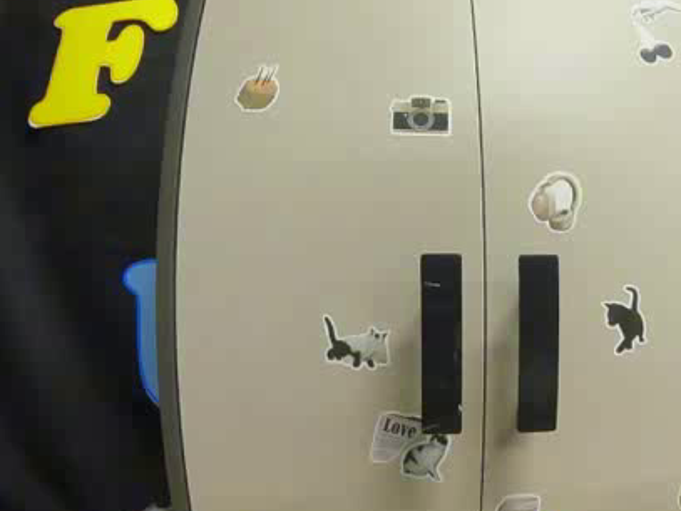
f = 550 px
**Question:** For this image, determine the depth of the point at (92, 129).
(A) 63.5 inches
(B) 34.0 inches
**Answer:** B

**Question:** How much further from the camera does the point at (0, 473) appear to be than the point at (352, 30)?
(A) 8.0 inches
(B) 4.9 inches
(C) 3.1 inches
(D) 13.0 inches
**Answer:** D

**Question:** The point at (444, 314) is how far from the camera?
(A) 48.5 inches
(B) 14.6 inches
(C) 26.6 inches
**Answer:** B

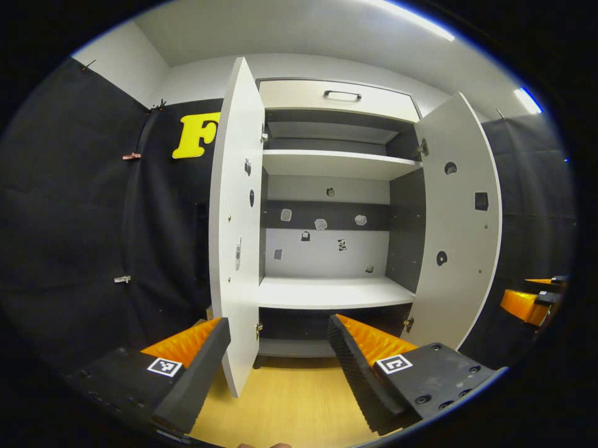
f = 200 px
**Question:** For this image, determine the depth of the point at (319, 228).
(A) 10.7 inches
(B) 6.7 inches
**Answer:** B

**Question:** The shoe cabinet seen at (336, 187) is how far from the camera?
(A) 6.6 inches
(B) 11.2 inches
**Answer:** A

